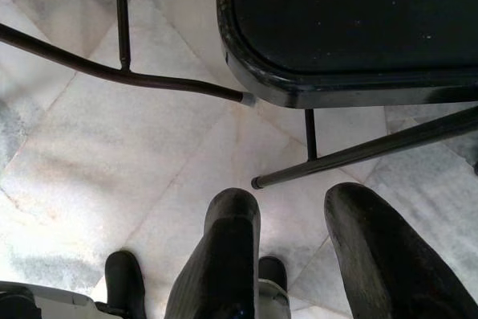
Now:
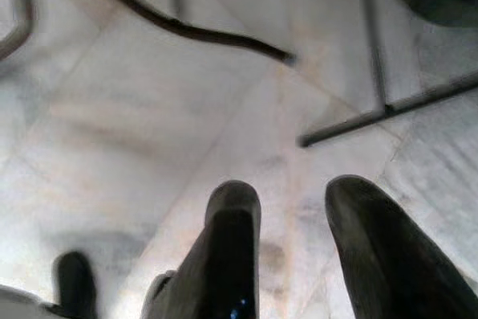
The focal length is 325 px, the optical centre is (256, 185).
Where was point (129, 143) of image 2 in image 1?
[94, 177]
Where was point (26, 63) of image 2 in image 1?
[12, 100]
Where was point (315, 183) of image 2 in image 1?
[270, 225]
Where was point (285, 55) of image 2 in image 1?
[243, 96]
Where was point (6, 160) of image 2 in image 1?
out of view
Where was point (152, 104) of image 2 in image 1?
[118, 140]
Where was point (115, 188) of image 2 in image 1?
[79, 219]
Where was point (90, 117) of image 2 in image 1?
[62, 152]
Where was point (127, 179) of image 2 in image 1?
[90, 212]
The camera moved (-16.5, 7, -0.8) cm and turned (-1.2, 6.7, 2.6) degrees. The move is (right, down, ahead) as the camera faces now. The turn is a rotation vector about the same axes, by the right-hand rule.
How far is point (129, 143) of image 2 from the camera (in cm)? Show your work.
Same point in image 1: (94, 177)
Lens distortion: small
Corrected for the turn = (94, 177) rotated by (1.2, -6.7, -2.6) degrees = (43, 178)
Parallax in x = 43 - 129 = -86 px
Pixels from centre = 43 - 256 = -213 px
Depth = (focal length * move right - pixels from centre * move ahead) / parallax = (325 * (-16.5) - (-213) * (-0.8)) / (-86) = (-5362.5 - 170.4) / (-86) = -5532.9 / (-86) = 64.3 cm
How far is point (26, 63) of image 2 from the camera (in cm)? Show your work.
Same point in image 1: (12, 100)
Lens distortion: small
Corrected for the turn = (12, 100) rotated by (1.2, -6.7, -2.6) degrees = (-60, 97)
Parallax in x = -60 - 26 = -86 px
Pixels from centre = -60 - 256 = -316 px
Depth = (focal length * move right - pixels from centre * move ahead) / parallax = (325 * (-16.5) - (-316) * (-0.8)) / (-86) = (-5362.5 - 252.8) / (-86) = -5615.3 / (-86) = 65.3 cm
